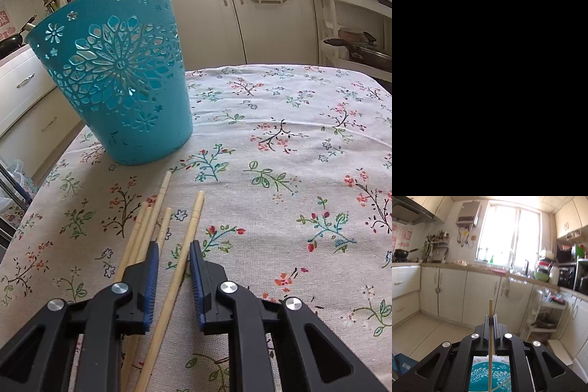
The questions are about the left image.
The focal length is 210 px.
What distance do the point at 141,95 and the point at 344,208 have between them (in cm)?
17.0

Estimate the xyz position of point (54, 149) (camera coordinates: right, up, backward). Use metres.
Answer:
(-0.897, 0.302, -1.101)

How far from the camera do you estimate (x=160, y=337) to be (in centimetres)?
9.7

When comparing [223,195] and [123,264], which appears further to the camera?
[223,195]

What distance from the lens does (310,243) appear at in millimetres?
115

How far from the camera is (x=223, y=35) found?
2.553 ft

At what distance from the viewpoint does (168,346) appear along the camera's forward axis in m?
0.09

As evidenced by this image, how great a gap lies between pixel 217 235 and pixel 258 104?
171 millimetres

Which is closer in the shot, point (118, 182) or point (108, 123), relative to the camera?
point (108, 123)

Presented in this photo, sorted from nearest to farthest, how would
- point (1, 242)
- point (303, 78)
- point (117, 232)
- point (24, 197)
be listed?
1. point (117, 232)
2. point (303, 78)
3. point (1, 242)
4. point (24, 197)

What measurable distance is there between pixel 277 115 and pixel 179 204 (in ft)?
0.47

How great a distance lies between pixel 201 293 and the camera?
79 mm

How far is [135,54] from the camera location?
11.7cm

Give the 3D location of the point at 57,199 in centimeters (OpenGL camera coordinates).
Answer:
(-15.0, -0.4, -19.3)

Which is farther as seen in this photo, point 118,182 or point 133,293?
point 118,182

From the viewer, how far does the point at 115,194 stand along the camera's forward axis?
179 mm

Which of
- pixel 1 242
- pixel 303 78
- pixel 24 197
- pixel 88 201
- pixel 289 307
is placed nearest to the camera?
pixel 289 307

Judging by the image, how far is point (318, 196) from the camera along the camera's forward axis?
0.438 feet

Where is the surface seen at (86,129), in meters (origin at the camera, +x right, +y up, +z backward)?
(-0.163, 0.102, -0.276)

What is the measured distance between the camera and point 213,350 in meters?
0.09

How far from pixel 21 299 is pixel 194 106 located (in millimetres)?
284

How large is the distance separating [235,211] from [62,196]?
0.18 metres

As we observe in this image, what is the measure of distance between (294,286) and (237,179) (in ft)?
0.29
